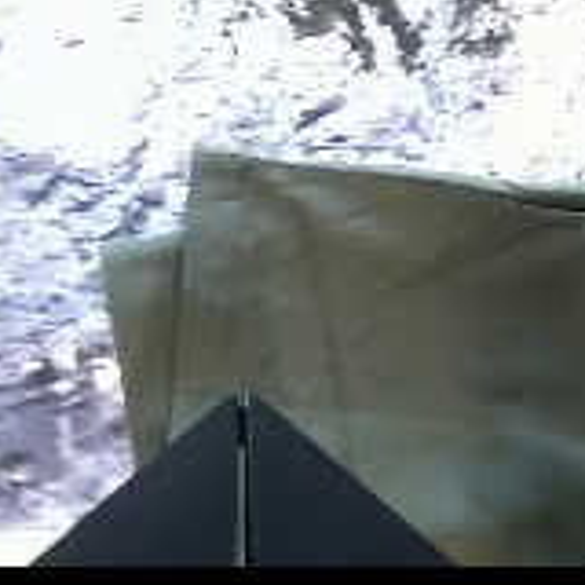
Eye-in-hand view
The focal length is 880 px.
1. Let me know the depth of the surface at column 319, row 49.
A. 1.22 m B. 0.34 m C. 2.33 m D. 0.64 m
B. 0.34 m
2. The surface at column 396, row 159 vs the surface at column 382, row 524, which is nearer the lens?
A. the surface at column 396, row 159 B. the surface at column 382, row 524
B. the surface at column 382, row 524
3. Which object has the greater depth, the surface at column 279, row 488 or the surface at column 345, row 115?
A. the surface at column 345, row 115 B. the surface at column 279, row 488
A. the surface at column 345, row 115
